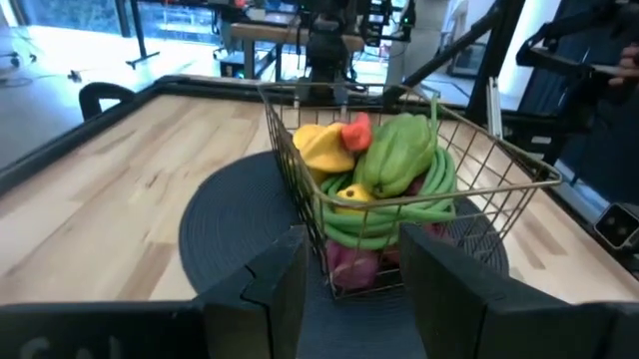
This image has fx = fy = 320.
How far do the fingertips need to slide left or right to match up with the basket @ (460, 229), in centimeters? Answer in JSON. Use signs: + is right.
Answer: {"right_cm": 16.0}
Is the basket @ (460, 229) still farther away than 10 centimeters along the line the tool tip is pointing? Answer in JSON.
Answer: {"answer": true}
